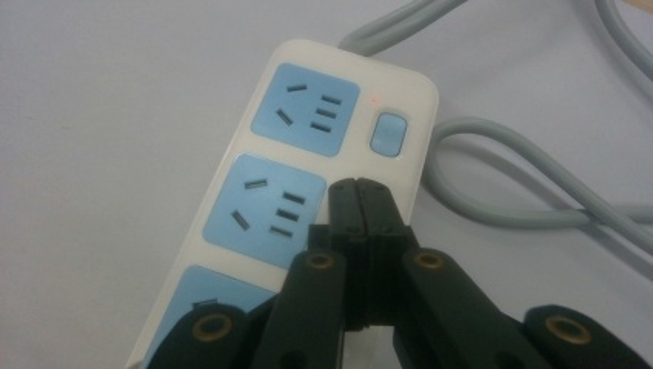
If the robot picked up the blue switch, it would carry it to the power strip by moving it to the left in the frame.
To reach the small red light, the power strip would have to move horizontally in the image, toward the right.
The way the small red light must go, vertically in the frame, to land at the power strip is down.
